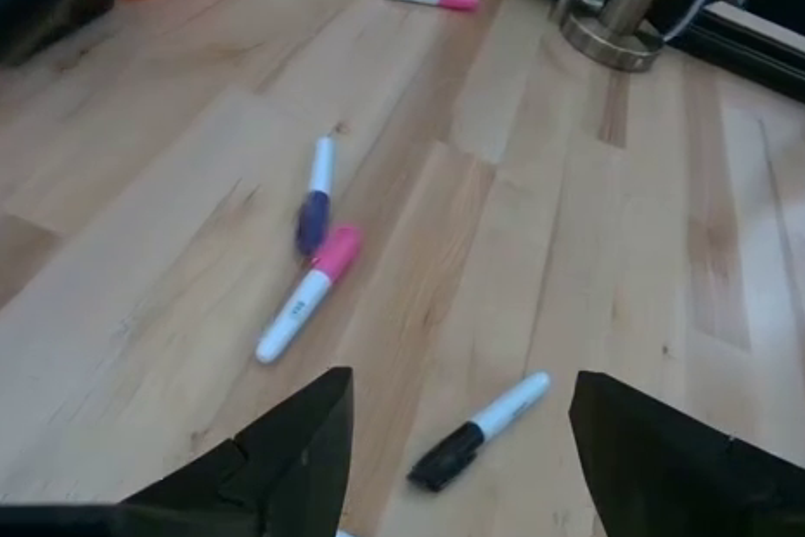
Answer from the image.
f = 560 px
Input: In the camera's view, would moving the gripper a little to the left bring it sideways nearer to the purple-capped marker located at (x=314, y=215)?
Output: yes
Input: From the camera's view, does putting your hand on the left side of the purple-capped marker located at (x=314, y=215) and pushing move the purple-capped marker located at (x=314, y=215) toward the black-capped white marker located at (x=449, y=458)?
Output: yes
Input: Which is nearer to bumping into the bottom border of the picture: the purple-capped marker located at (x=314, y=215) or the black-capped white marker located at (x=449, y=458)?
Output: the black-capped white marker
